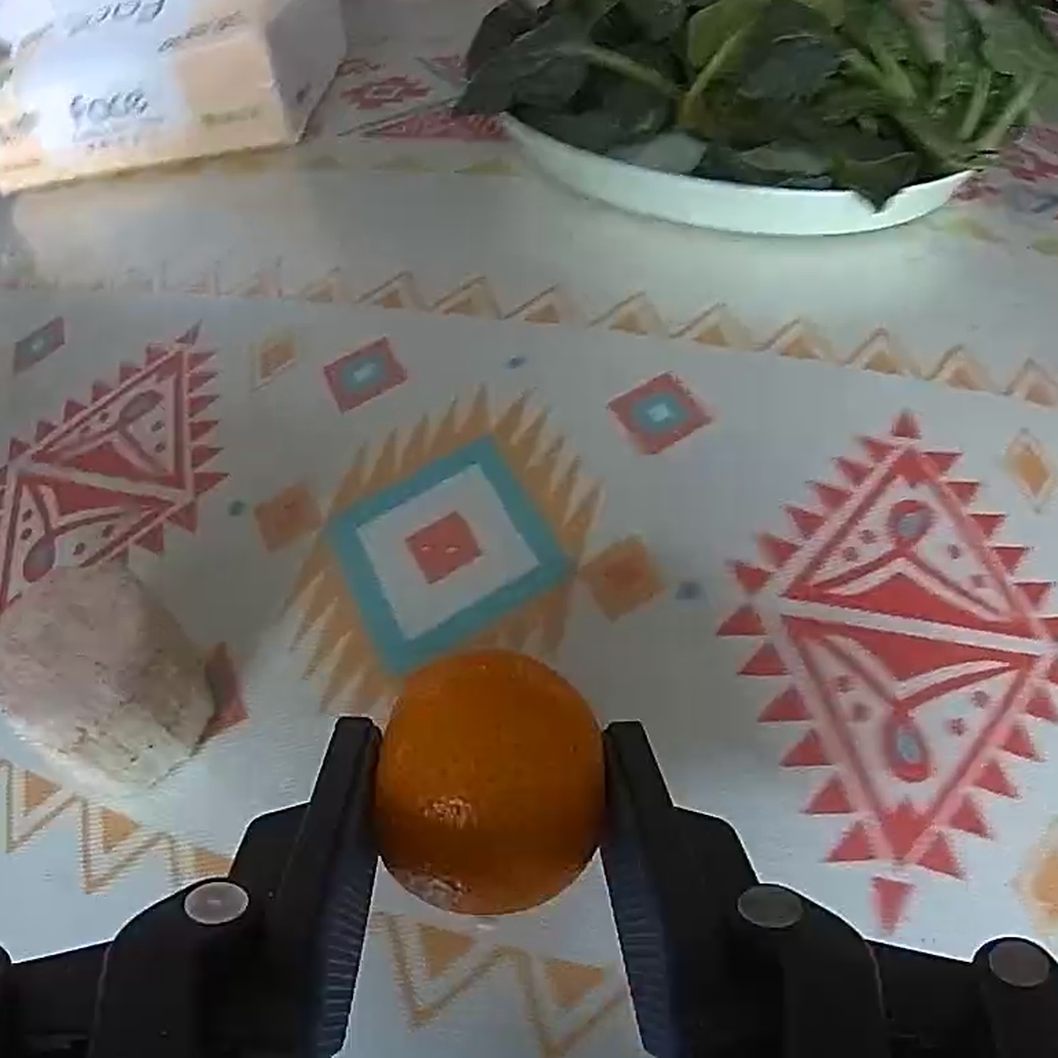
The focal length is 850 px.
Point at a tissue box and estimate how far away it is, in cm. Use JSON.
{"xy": [150, 76], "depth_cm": 25.6}
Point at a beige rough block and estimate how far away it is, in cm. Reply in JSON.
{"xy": [102, 675], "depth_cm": 12.2}
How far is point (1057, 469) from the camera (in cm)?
16.0
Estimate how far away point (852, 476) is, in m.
0.166
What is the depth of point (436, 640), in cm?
15.5
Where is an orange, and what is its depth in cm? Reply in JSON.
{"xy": [489, 779], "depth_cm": 9.8}
